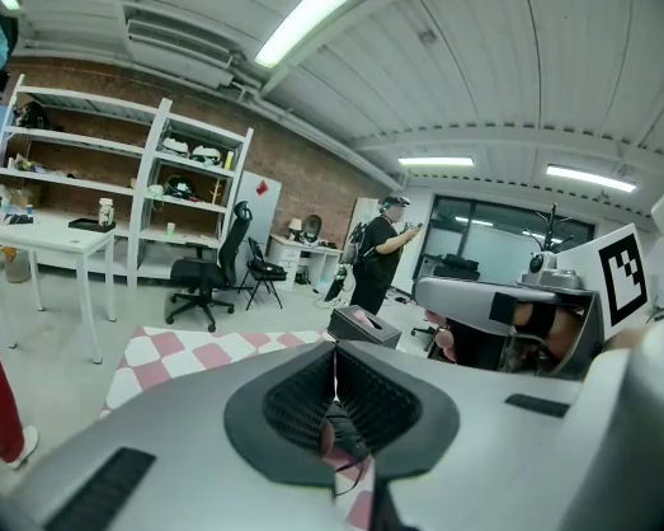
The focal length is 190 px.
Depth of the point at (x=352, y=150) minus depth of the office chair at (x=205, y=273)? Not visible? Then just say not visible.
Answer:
174 cm
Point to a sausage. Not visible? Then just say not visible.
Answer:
not visible
